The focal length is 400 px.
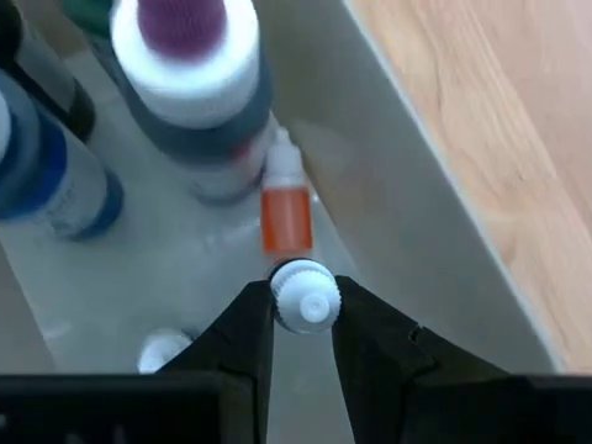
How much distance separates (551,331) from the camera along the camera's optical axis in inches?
7.04

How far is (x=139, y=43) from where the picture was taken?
0.068 meters

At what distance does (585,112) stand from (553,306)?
0.091m

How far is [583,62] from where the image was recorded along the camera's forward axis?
20.0cm

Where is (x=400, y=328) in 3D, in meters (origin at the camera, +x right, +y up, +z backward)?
(0.019, -0.020, -0.076)

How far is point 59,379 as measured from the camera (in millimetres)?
34

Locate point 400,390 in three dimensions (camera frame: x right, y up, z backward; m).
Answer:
(0.016, -0.026, -0.064)

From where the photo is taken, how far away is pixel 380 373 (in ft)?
0.234

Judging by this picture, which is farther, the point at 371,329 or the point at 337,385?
the point at 337,385

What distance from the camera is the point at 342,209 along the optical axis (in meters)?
0.157

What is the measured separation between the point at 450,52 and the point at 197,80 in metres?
0.160

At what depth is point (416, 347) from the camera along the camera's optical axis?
0.069 m

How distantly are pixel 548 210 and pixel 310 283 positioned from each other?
14.9 cm

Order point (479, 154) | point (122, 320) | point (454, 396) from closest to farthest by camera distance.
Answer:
point (454, 396)
point (122, 320)
point (479, 154)

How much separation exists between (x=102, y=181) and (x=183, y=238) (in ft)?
0.129

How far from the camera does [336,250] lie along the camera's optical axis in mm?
168

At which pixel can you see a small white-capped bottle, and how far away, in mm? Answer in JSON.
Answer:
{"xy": [305, 297], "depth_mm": 86}

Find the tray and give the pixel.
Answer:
(445, 267)

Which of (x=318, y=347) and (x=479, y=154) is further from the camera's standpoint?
(x=479, y=154)
